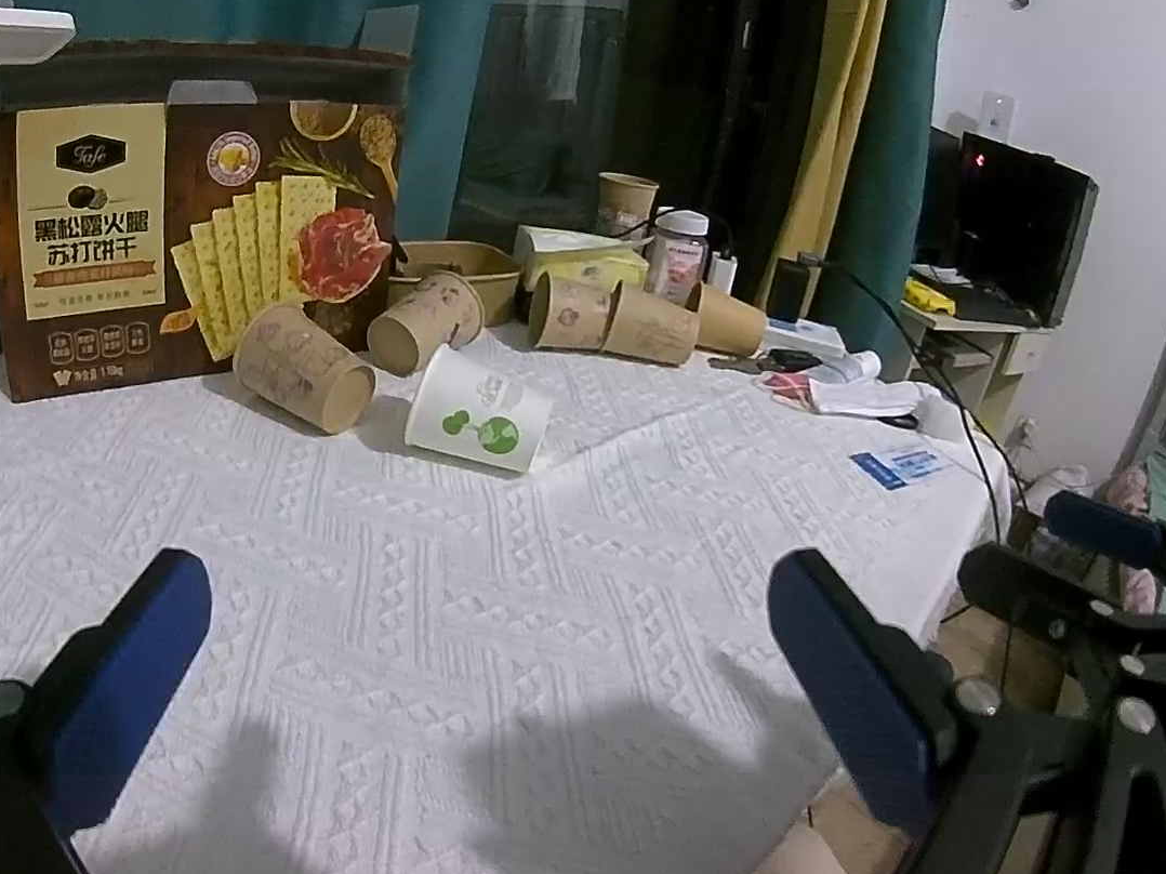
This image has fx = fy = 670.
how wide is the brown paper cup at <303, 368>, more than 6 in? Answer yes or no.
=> No
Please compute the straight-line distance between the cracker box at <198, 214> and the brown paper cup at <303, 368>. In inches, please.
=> 5.7 in
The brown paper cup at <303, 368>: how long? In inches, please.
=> 4.1 in
